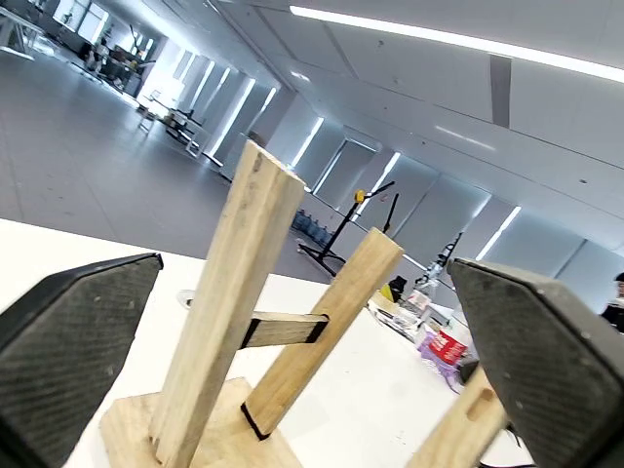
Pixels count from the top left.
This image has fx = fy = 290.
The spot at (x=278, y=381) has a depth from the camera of 10.9 in.
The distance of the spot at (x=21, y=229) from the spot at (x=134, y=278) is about 16.0 in.
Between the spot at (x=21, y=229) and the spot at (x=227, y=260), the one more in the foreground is the spot at (x=227, y=260).
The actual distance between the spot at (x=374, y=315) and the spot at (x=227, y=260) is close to 36.2 in.
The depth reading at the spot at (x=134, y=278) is 3.2 in.
